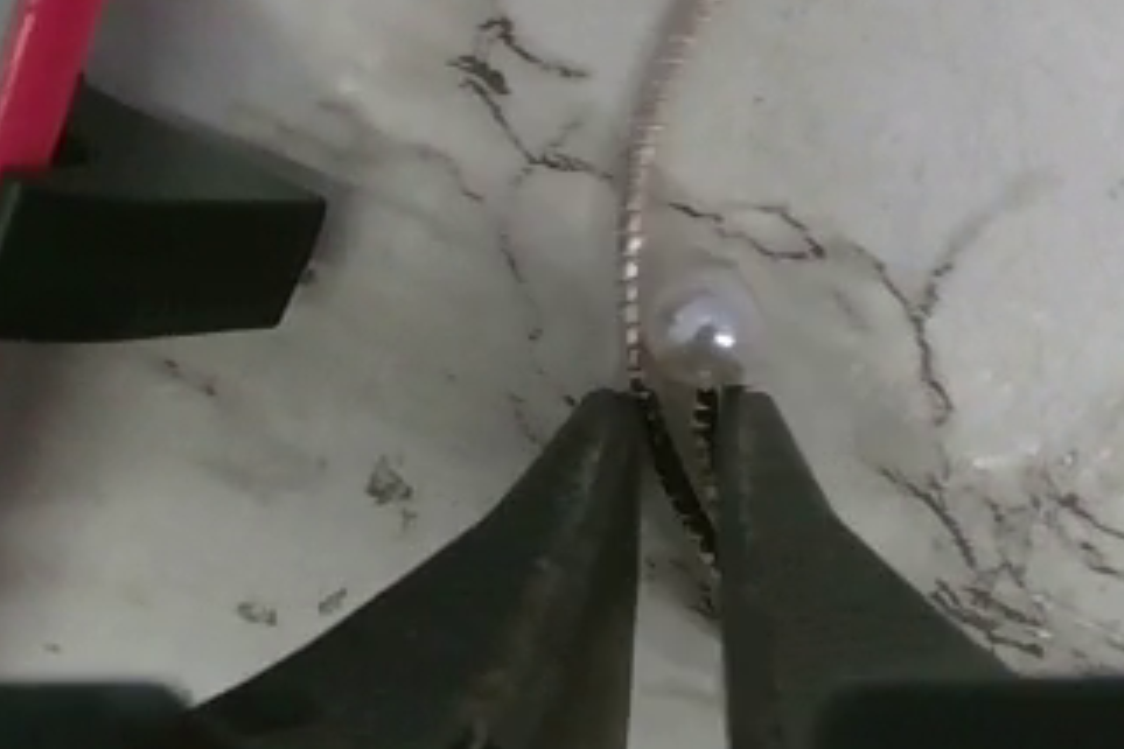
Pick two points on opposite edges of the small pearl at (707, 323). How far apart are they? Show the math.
Actual span: about 1.2 cm
Opposite edges: (707, 267), (707, 386)
Span in the image = 386 - 267 = 119 px
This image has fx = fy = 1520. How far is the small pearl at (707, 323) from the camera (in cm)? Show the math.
Depth = focal length * actual span / span in the image = 1520 * 1.2 / 119 = 15.3 cm
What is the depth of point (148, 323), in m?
0.122
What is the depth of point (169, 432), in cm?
14.9
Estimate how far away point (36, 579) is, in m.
0.153
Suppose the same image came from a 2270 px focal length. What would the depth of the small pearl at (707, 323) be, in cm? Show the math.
Depth = focal length * actual span / span in the image = 2270 * 1.2 / 119 = 22.9 cm
